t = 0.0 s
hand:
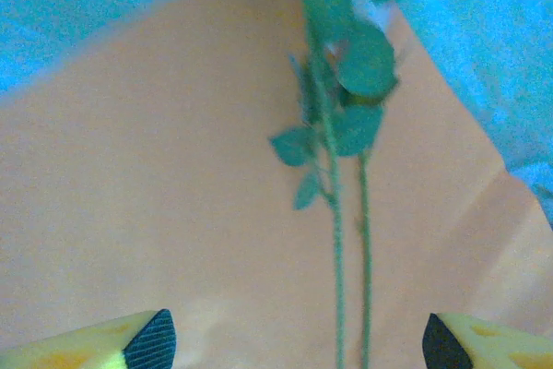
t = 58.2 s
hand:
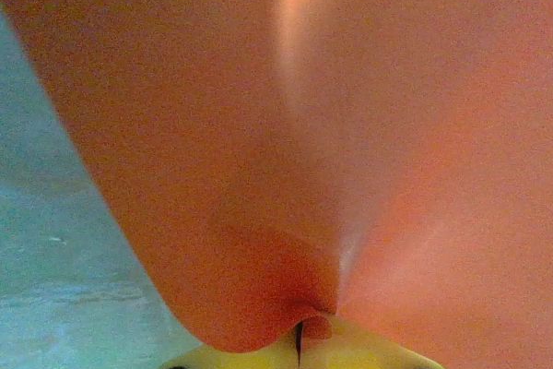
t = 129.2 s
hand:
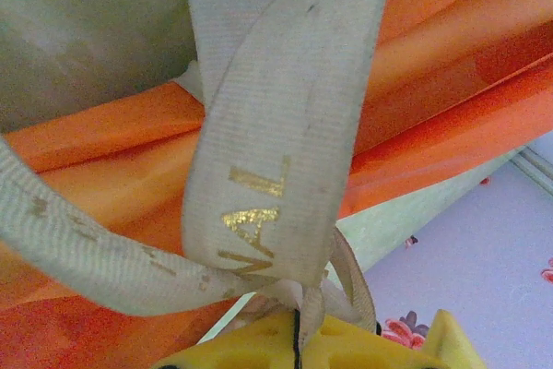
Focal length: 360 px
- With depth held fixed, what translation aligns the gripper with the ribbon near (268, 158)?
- 0.6 centimeters to the left and 4.6 centimeters up, roughly.
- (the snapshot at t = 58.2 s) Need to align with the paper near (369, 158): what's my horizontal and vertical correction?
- I'd say 1.2 centimeters to the right and 4.6 centimeters up.
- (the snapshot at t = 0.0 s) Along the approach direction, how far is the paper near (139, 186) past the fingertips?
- 12.4 centimeters in the pointing direction.
